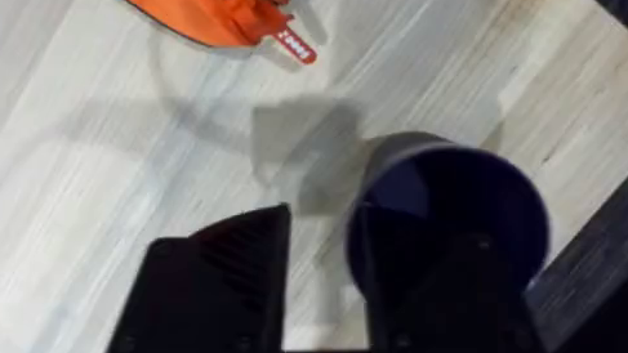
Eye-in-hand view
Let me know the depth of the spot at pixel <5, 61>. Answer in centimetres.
I'd estimate 25.8 cm.
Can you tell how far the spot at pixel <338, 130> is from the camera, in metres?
Close to 0.272 m.
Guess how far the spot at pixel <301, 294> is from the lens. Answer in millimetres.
Estimated at 295 mm.
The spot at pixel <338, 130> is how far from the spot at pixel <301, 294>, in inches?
~4.1 in
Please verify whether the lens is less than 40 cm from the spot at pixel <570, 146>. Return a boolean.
True
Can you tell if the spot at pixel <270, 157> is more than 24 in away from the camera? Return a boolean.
False
